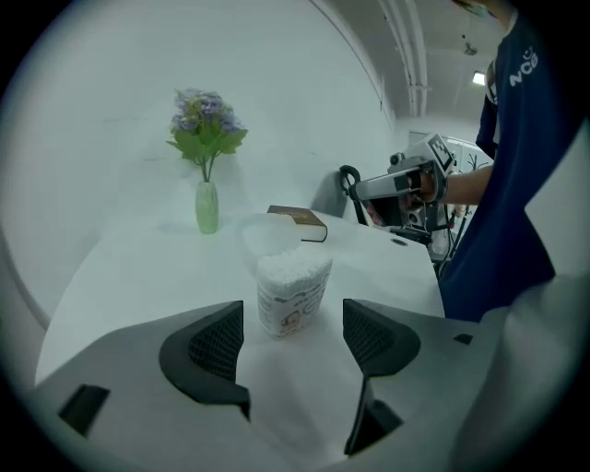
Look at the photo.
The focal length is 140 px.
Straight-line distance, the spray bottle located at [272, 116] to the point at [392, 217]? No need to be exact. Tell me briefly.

I can't answer that: there isn't a spray bottle in the photo.

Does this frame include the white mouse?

no

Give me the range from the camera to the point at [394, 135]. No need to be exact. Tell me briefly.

Seen from the camera, the point at [394, 135] lies at a depth of 78 inches.

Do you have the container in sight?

yes

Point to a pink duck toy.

I can't find the pink duck toy in this picture.

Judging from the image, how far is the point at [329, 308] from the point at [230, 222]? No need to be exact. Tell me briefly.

The straight-line distance between the point at [329, 308] and the point at [230, 222] is 15 inches.

